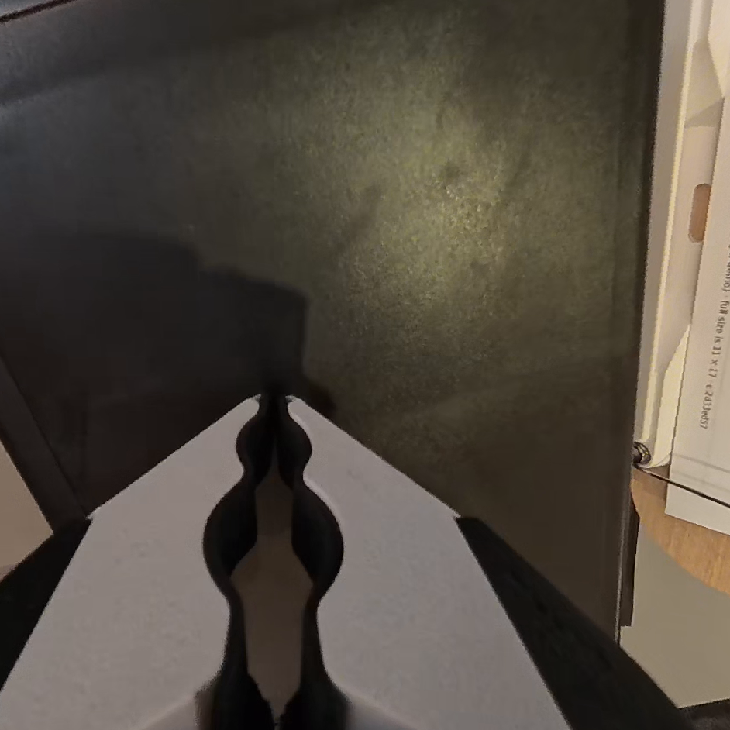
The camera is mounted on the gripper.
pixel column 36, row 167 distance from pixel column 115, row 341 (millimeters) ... 38
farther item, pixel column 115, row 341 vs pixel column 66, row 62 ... pixel column 115, row 341
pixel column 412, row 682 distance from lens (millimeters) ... 67
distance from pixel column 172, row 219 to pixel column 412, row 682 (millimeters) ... 103
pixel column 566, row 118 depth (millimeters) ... 141
